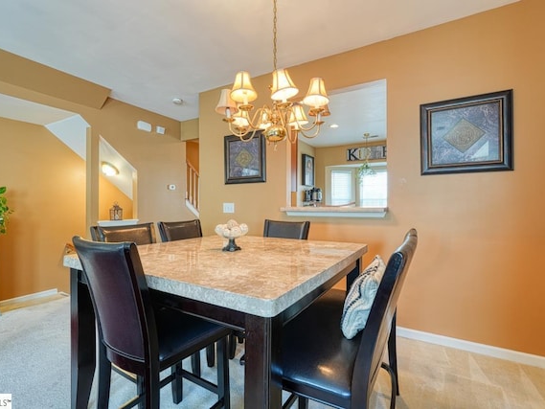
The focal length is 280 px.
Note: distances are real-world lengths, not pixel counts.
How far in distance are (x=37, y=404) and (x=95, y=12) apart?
8.61ft

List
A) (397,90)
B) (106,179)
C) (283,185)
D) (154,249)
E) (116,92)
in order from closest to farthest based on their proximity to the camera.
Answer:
(154,249), (397,90), (283,185), (116,92), (106,179)

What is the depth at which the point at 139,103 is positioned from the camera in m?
3.95

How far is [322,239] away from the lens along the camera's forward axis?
2810mm

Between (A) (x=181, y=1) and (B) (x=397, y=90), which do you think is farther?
(B) (x=397, y=90)

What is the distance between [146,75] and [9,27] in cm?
112

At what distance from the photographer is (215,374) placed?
1865 millimetres

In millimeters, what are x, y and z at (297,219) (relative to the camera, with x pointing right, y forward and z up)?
(264, 2959, -163)

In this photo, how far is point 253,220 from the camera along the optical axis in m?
3.22

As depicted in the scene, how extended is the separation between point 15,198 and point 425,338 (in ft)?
16.1

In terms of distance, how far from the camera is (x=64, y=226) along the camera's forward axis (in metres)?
4.05

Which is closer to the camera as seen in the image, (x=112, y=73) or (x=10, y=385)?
(x=10, y=385)

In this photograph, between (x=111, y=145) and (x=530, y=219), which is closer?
(x=530, y=219)

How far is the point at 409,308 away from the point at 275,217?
1.53 meters

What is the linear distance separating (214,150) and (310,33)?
175cm

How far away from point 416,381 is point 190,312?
1624 millimetres

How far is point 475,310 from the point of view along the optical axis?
2154mm

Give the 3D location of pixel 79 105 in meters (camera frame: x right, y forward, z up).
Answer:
(-2.30, 3.30, 1.18)

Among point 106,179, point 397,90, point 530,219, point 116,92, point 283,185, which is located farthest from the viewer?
point 106,179

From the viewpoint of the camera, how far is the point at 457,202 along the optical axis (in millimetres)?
2194

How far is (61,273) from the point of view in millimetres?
3987

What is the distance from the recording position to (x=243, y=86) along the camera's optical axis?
1.64 metres

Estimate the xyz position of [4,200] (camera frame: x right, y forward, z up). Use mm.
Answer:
(-2932, 3013, 42)
